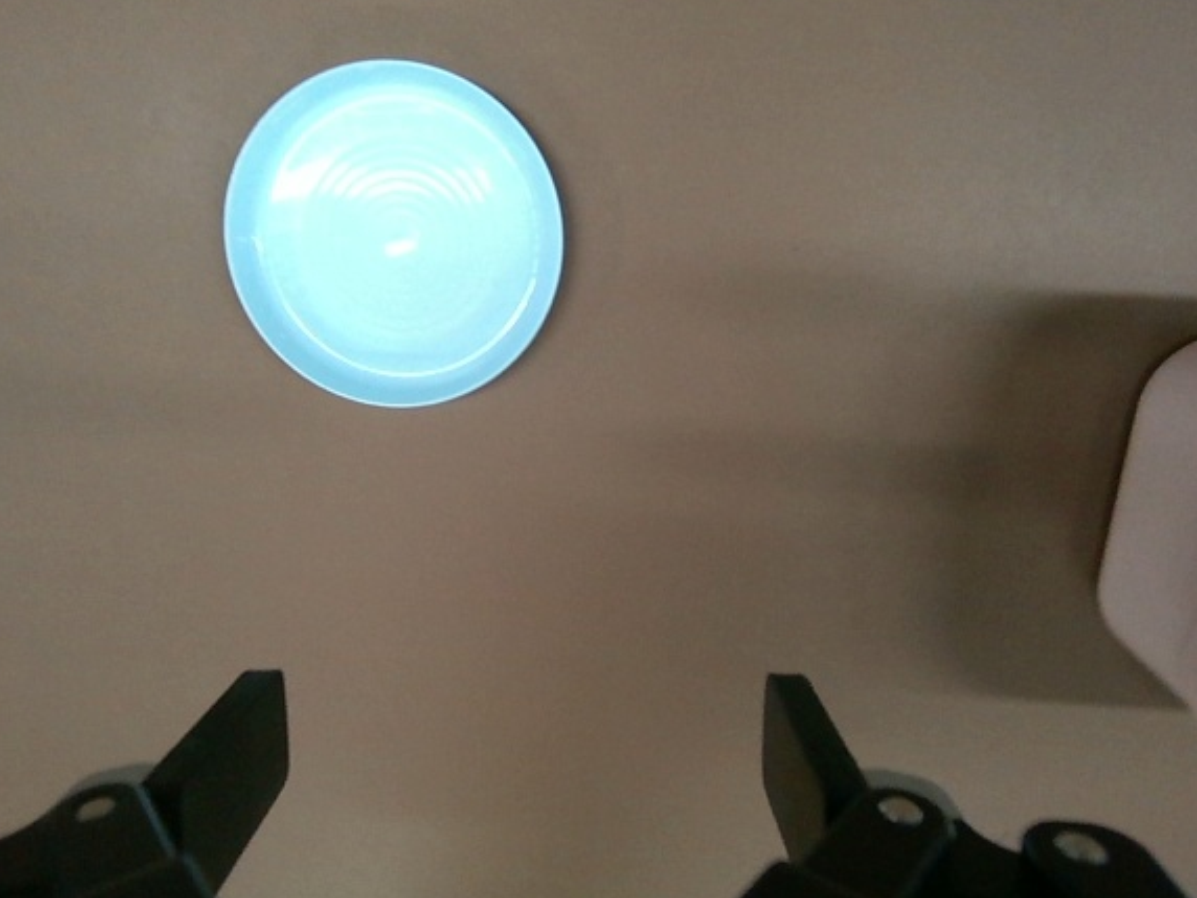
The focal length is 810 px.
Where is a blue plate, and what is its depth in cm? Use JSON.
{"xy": [396, 231], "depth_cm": 45.4}
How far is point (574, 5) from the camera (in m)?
0.430
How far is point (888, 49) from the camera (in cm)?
43.2
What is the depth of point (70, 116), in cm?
44.7
